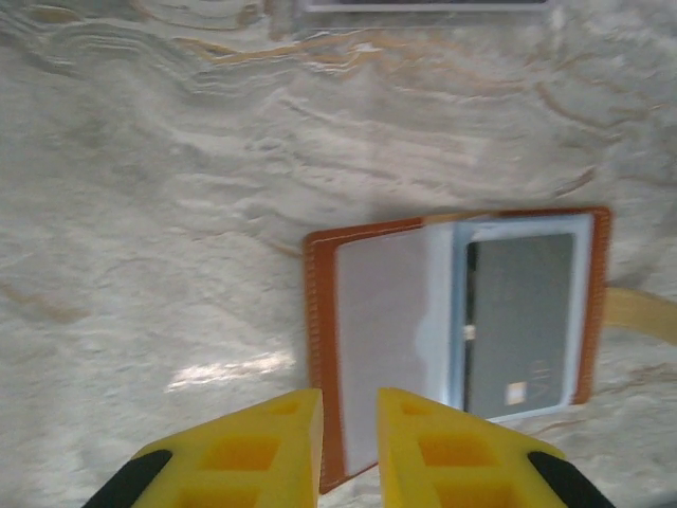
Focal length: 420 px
Prompt: The grey card @ x=518, y=323 within 5 centimeters of the fingers' ends?
A: Yes B: No
Response: B

